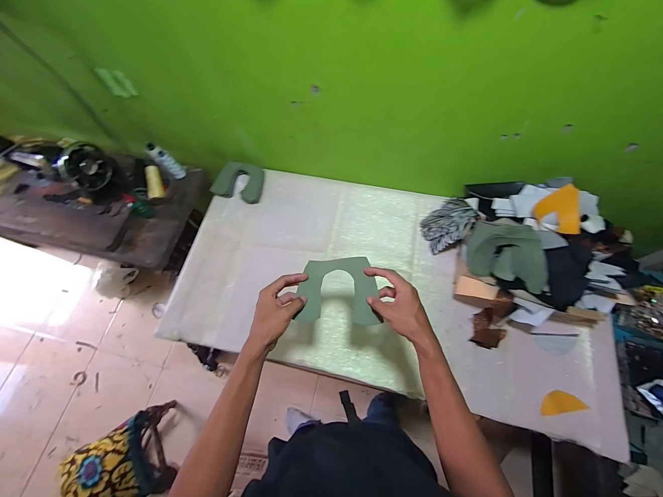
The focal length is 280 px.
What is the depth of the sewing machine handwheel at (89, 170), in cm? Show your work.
Edges: (63, 150), (112, 178)
Physical size ≈ 16.9 cm
Size in the image = √((112 - 63)² + (178 - 150)²) = 56 px
Distance from the camera = focal length · physical size / size in the image = 280 · 16.9 / 56 = 84.5 cm
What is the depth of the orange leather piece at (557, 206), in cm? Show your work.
Edges: (568, 183), (568, 234)
Physical size ≈ 12.4 cm
Size in the image = 234 - 183 = 51 px
Distance from the camera = focal length · physical size / size in the image = 280 · 12.4 / 51 = 68.1 cm
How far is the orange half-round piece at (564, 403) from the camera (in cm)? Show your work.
Edges: (540, 414), (588, 406)
Physical size ≈ 11.7 cm
Size in the image = √((588 - 540)² + (414 - 406)²) = 49 px
Distance from the camera = focal length · physical size / size in the image = 280 · 11.7 / 49 = 66.9 cm
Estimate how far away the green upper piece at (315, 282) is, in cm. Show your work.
Edges: (296, 291), (378, 291)
Physical size ≈ 15.2 cm
Size in the image = 378 - 296 = 82 px
Distance from the camera = focal length · physical size / size in the image = 280 · 15.2 / 82 = 51.9 cm
